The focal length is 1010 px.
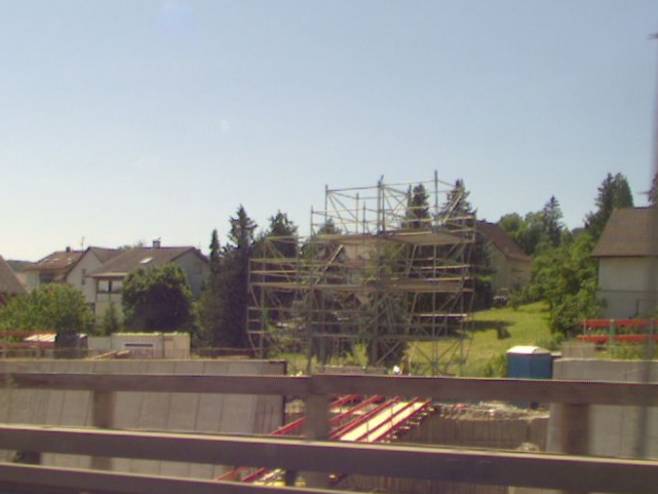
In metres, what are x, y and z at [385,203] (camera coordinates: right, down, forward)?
(2.25, -1.68, 42.39)

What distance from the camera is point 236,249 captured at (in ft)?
221

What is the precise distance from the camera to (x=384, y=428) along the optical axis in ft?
108

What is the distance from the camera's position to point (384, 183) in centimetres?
4228

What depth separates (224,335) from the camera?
220 feet

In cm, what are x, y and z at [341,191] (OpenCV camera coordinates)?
(45, -224, 4349)

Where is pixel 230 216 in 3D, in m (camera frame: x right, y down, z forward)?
(-6.75, -1.93, 68.08)

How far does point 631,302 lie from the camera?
8134 centimetres

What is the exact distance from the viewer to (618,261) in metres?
82.2

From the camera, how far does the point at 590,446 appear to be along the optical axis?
261 inches

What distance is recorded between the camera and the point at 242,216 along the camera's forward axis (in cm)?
6766

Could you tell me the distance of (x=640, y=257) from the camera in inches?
3180
